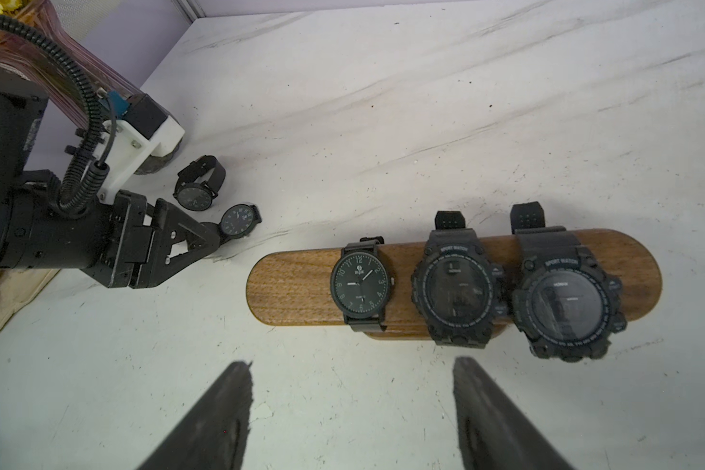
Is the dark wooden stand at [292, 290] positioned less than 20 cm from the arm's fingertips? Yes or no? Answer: yes
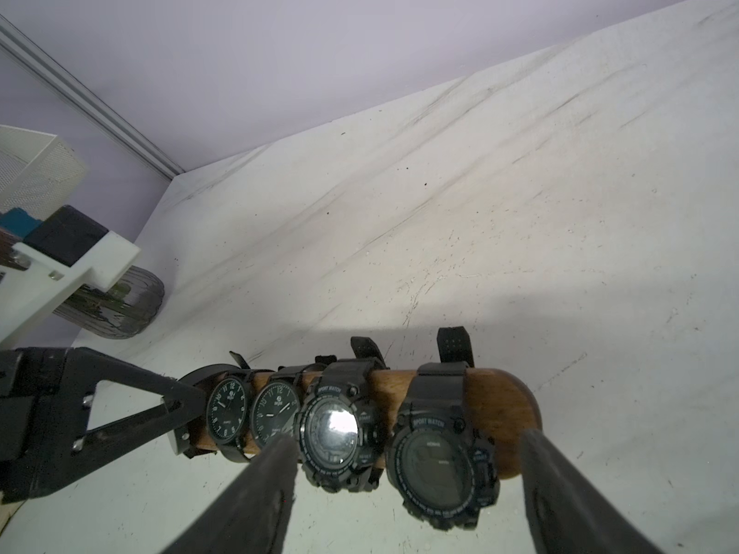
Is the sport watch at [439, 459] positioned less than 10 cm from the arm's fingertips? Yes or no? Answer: yes
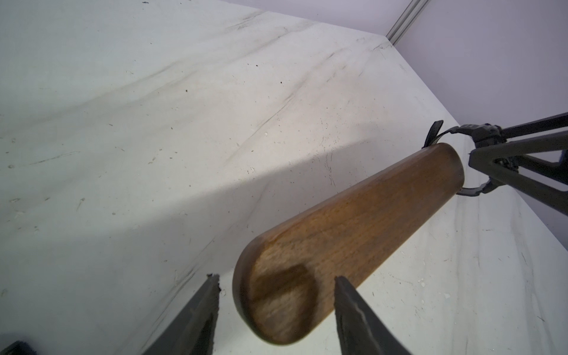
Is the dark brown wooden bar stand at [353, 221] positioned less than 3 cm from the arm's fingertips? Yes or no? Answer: no
